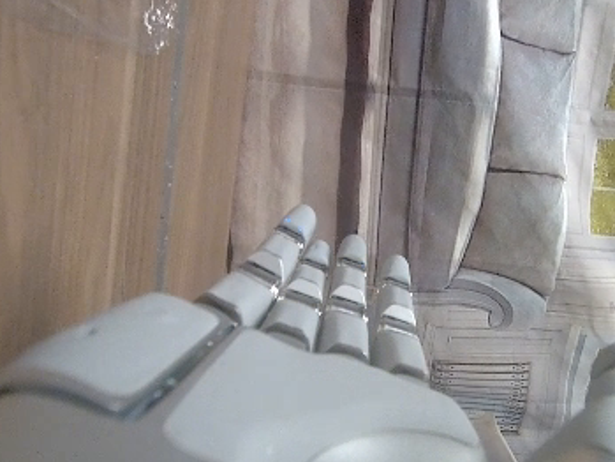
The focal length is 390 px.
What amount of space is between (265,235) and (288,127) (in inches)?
6.21

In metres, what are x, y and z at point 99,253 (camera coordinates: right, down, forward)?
(-0.131, 0.015, 0.283)

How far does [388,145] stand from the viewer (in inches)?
24.21

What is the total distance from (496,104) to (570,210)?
0.21 m

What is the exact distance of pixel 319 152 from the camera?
625 mm

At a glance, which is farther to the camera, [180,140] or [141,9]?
[180,140]

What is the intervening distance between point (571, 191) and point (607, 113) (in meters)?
0.13

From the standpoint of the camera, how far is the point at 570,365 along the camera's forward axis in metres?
0.62

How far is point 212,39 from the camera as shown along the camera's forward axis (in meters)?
0.45

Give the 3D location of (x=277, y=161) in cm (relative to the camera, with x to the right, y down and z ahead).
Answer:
(-4.0, -9.8, 63.2)

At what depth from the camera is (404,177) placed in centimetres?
61.7

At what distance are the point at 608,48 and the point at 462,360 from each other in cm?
53.4

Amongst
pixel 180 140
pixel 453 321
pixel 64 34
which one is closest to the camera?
pixel 64 34

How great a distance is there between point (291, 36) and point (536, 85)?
0.39m

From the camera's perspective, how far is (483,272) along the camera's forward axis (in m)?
0.62

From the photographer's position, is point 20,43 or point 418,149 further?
point 418,149

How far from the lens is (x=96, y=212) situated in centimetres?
27.4

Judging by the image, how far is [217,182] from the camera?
542 millimetres

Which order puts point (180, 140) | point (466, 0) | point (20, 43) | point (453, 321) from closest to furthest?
1. point (20, 43)
2. point (180, 140)
3. point (466, 0)
4. point (453, 321)

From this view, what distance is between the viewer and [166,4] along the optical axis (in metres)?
0.34

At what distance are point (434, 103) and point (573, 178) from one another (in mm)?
270

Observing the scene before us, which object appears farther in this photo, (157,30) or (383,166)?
(383,166)

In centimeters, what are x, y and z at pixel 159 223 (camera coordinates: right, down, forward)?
(-12.5, -0.5, 37.3)
